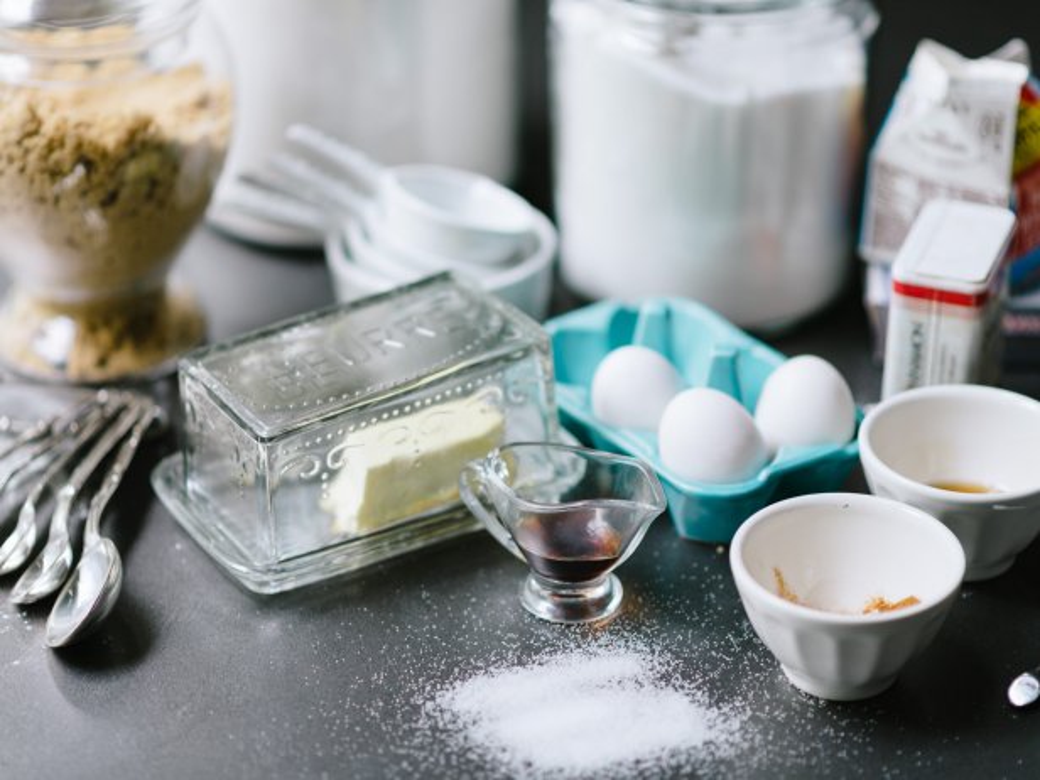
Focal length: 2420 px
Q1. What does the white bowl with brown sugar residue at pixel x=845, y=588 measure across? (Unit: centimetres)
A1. Around 8.6 centimetres

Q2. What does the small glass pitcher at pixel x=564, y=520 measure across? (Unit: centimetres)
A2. Around 7.9 centimetres

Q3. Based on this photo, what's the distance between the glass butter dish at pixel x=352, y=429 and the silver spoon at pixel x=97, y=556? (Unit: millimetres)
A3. Around 118 millimetres

